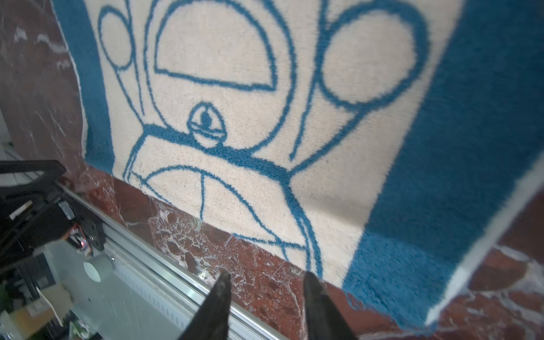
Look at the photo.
> how far r the fingers from the towel at 339,128
Tell me briefly.
The gap between the jaw tips and the towel at 339,128 is about 8.4 cm.
